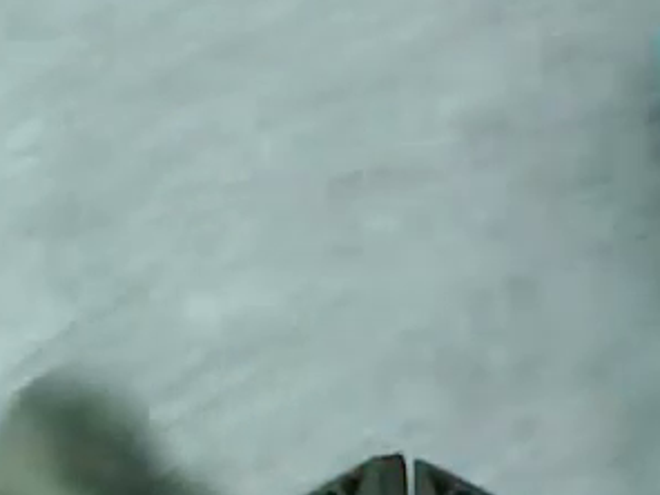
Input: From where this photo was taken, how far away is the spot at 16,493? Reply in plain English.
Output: From where the picture was taken, the spot at 16,493 is about 12.0 in away.
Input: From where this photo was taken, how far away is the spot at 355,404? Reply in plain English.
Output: From where the picture was taken, the spot at 355,404 is about 12.3 in away.
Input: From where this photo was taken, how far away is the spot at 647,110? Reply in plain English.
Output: From where the picture was taken, the spot at 647,110 is about 12.2 in away.
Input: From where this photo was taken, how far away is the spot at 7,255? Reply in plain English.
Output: From where the picture was taken, the spot at 7,255 is about 13.7 in away.
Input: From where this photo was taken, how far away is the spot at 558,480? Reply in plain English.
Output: From where the picture was taken, the spot at 558,480 is about 11.6 in away.
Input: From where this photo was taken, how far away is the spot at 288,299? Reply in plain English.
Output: From where the picture was taken, the spot at 288,299 is about 12.8 in away.
